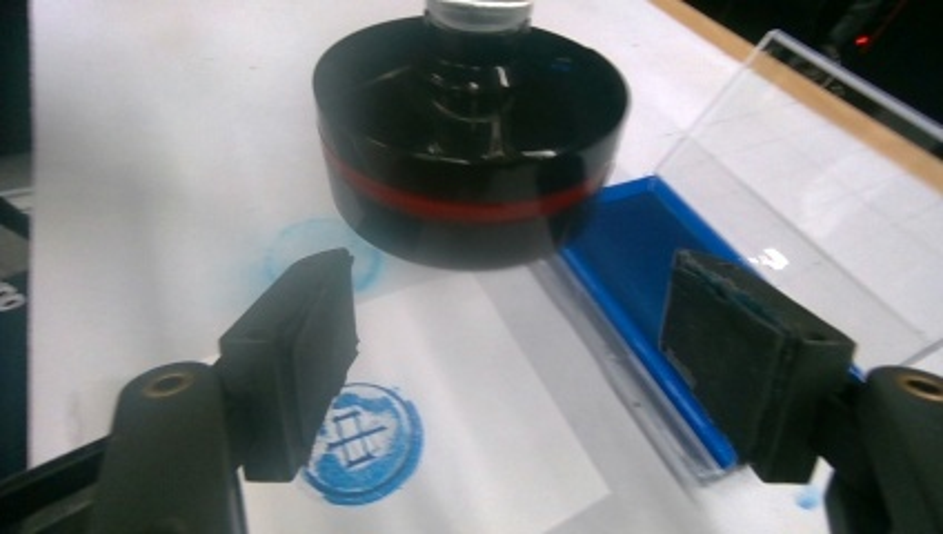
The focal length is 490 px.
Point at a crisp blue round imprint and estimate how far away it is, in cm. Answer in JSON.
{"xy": [365, 441], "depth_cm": 16.4}
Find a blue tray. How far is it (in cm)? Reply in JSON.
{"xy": [643, 290], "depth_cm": 20.8}
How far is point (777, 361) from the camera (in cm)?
7.1
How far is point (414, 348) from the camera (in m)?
0.19
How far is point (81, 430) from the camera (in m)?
0.15
